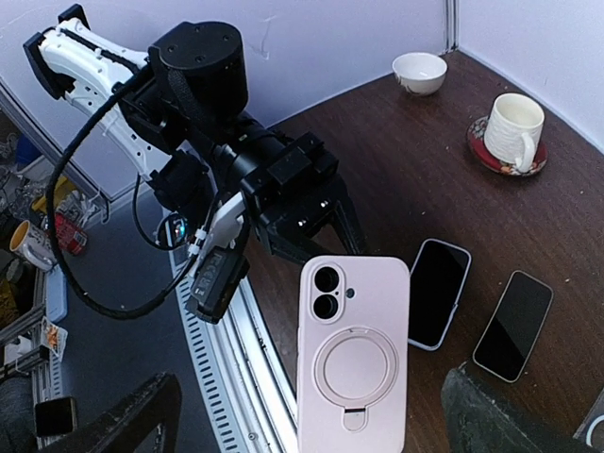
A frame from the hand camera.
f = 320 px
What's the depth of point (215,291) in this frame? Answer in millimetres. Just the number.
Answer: 206
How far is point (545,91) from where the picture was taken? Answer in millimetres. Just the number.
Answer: 536
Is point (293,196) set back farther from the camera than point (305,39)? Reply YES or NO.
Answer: NO
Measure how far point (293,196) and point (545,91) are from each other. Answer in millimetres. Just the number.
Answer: 690
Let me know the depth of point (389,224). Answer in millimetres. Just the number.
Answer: 481
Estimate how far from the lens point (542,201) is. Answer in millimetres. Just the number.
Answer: 428
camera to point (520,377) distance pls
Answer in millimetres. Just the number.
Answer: 311
